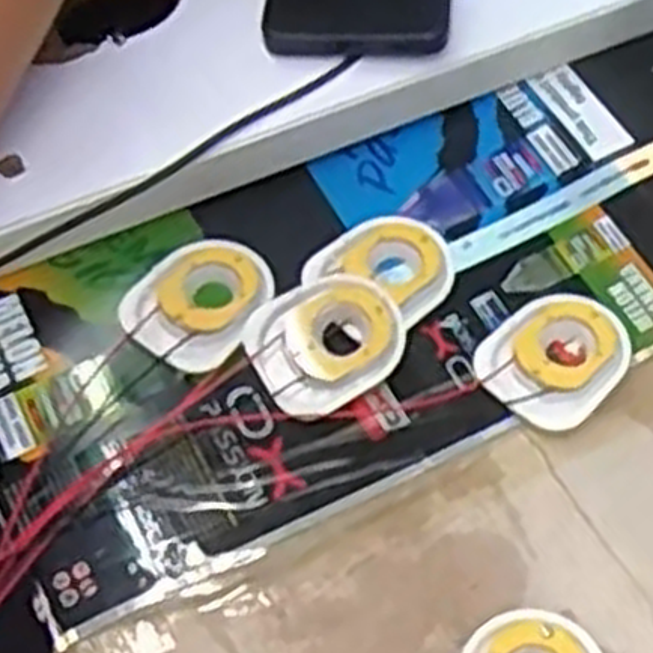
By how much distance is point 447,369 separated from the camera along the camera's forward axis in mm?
436

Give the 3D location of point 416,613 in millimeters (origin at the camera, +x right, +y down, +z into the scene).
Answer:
(30, 97, 384)

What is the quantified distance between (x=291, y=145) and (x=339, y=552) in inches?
7.07

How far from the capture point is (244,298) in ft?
1.462

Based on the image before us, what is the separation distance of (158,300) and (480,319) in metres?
0.126

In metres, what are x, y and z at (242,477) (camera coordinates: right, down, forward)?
(-0.030, 0.055, 0.413)

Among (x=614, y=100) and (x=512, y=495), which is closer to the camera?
(x=512, y=495)

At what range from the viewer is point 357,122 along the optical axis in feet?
1.612

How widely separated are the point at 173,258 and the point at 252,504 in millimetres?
109

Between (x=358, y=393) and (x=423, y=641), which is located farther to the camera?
(x=358, y=393)

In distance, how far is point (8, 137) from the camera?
0.465 meters

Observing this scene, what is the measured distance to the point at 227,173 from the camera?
0.477 metres

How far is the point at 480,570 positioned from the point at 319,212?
0.182 meters

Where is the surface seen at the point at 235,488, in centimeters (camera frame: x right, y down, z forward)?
(-3.2, 5.8, 41.1)

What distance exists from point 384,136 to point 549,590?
21.3cm

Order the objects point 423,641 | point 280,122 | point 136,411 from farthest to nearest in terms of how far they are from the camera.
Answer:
point 280,122 → point 136,411 → point 423,641

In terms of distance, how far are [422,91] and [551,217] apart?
0.080 meters

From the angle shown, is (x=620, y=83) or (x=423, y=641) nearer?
(x=423, y=641)

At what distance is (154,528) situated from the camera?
0.401m

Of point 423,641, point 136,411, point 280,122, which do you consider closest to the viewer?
point 423,641

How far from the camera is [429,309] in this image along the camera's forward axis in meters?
0.448

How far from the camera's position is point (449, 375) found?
43.5cm

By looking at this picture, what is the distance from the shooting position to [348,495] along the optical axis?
40.8 centimetres
